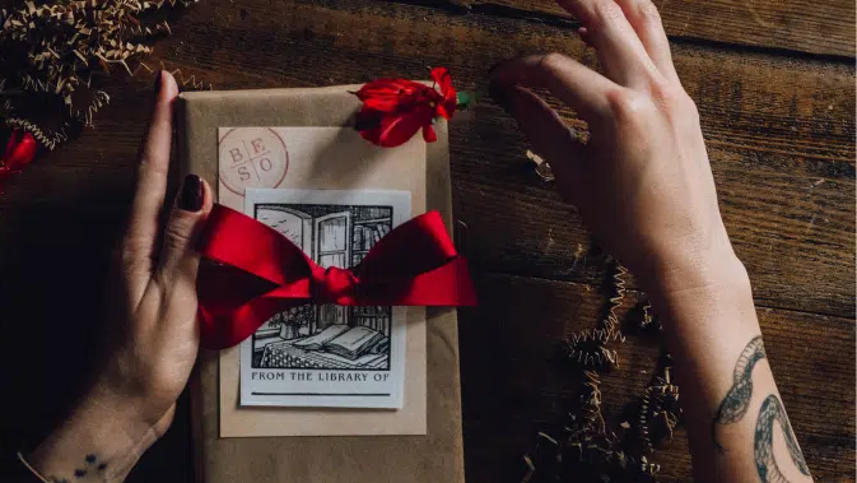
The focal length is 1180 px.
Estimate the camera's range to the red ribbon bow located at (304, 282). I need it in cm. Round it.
Approximately 56 cm
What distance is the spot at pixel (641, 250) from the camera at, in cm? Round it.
Approximately 58 cm
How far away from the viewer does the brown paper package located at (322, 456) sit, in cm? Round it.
Approximately 58 cm
